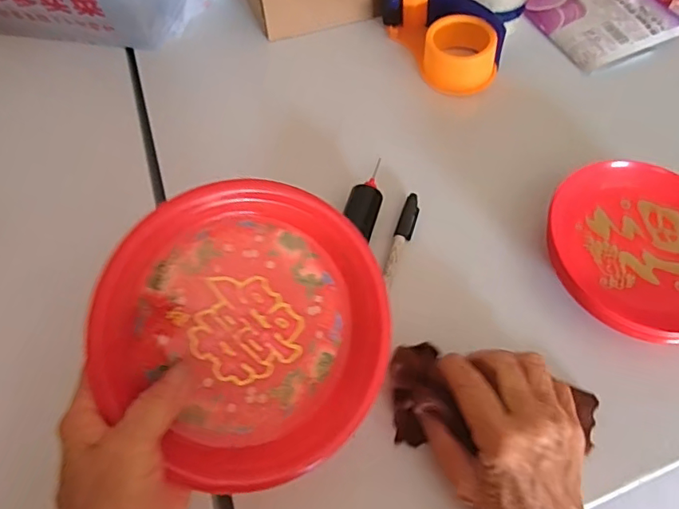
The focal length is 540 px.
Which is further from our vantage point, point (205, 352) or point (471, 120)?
point (471, 120)

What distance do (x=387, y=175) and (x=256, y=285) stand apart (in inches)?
7.49

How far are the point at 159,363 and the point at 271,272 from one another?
80 millimetres

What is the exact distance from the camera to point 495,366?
13.53 inches

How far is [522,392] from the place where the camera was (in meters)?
0.331

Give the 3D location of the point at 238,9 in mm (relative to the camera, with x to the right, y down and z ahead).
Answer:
(-118, -287, 616)

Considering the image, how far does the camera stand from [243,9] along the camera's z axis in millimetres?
618

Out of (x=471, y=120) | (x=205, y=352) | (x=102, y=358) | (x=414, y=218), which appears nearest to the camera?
(x=102, y=358)

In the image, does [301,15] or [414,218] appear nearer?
[414,218]

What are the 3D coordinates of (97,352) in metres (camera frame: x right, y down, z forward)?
(-0.120, 0.048, 0.280)

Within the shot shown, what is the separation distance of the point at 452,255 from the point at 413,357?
0.362 feet

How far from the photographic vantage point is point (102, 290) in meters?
0.280

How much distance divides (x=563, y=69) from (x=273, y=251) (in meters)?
0.394

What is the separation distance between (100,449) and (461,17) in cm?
46.8

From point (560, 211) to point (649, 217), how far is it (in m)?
0.088

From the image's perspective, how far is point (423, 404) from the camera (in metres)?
0.349

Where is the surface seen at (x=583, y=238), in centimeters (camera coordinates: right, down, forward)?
(19.4, -1.3, 42.1)

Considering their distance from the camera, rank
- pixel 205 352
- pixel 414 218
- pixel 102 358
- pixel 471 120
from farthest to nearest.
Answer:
pixel 471 120 → pixel 414 218 → pixel 205 352 → pixel 102 358

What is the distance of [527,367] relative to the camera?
0.348 meters

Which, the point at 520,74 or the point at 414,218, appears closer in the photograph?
the point at 414,218

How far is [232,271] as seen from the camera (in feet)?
1.067

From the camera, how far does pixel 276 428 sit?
0.326 metres

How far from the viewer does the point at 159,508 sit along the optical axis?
0.889ft
